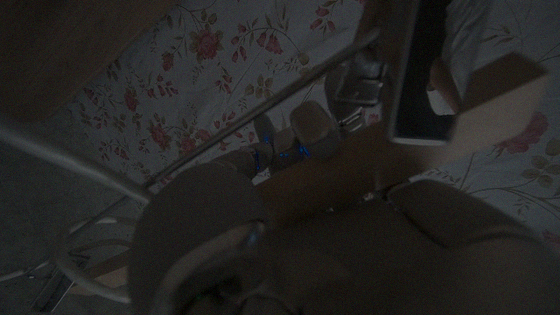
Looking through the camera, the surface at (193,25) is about 42.8 cm away.
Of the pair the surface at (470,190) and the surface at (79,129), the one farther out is the surface at (79,129).
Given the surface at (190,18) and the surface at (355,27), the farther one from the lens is the surface at (190,18).
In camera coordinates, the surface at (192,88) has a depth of 47.8 cm.
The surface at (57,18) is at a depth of 33.9 cm.
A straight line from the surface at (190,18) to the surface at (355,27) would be 34.8 cm long.
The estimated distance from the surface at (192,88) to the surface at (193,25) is 12.3 cm.
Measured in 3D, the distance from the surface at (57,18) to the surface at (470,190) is 78.5 cm.
